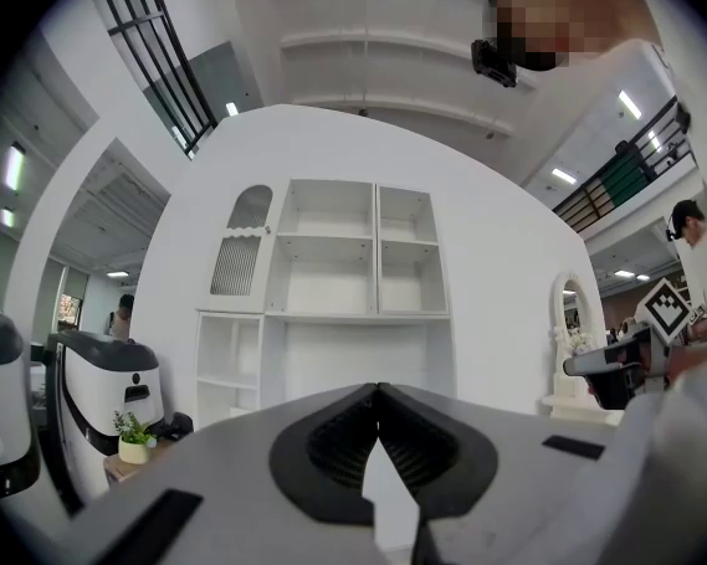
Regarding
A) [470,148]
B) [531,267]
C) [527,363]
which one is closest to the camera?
[527,363]

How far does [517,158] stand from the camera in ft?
10.554

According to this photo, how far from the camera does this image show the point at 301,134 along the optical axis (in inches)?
55.59

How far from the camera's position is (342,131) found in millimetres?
1414

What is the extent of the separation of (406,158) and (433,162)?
0.714 feet

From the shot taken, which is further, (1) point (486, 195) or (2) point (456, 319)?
(1) point (486, 195)

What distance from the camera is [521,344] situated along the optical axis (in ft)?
2.794

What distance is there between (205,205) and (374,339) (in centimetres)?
149.6

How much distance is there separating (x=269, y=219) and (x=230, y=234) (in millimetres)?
174

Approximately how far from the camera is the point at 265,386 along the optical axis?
58.4 centimetres

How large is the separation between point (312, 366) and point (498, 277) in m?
1.208

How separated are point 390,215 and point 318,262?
0.490 metres

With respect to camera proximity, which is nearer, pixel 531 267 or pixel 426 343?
pixel 426 343

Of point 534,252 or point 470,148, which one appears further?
point 470,148

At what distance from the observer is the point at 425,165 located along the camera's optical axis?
1272mm

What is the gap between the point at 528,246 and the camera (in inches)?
42.56

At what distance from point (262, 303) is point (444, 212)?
1169 millimetres

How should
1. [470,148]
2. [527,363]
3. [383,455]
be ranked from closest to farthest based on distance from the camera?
[383,455] < [527,363] < [470,148]

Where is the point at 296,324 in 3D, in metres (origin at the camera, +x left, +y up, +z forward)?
(0.285, -0.207, 0.903)

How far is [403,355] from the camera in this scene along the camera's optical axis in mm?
855

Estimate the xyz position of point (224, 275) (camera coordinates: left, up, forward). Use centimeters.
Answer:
(50.0, 3.4, 66.2)

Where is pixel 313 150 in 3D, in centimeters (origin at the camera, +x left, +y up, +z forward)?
(32.6, 103.4, 131.8)

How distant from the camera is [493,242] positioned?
1.068 meters
